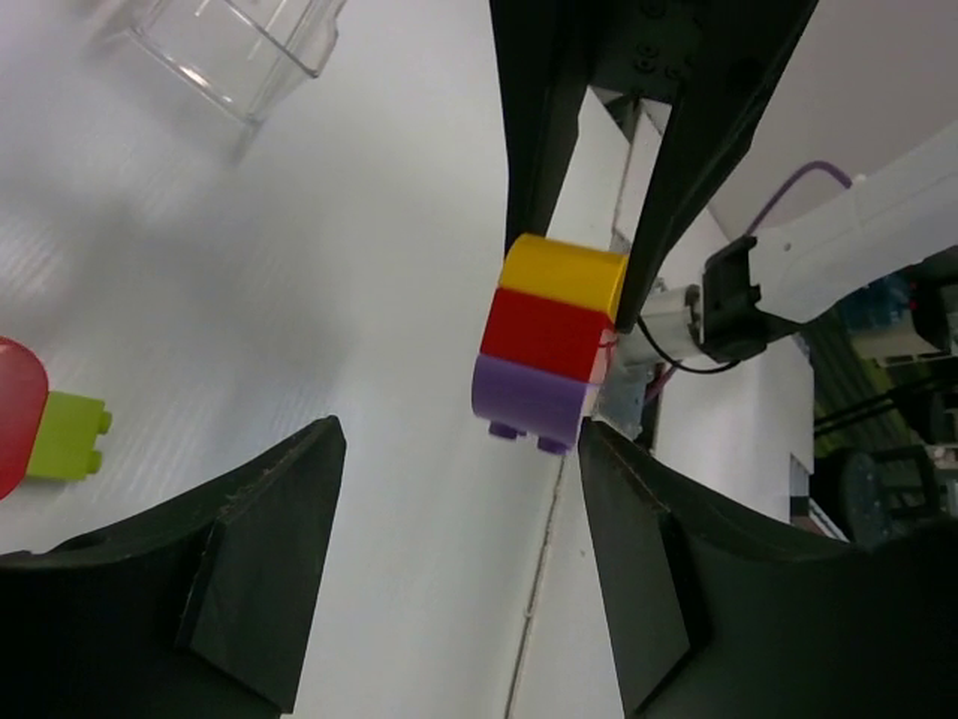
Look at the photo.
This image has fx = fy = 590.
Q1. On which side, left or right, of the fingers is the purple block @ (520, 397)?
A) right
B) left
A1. A

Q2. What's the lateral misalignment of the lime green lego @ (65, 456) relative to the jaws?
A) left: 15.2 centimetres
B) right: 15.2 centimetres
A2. A

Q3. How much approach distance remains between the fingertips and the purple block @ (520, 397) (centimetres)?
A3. 1.6 centimetres

